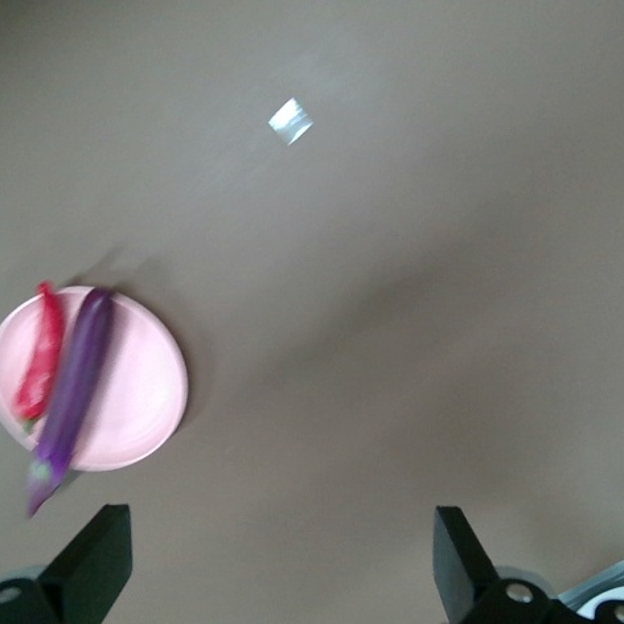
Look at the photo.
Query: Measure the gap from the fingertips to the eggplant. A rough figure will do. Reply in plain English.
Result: I'd put it at 40 cm.
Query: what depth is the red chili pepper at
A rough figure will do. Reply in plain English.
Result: Maybe 51 cm.
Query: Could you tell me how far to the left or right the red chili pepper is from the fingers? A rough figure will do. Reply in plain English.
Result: 27 cm to the left, roughly.
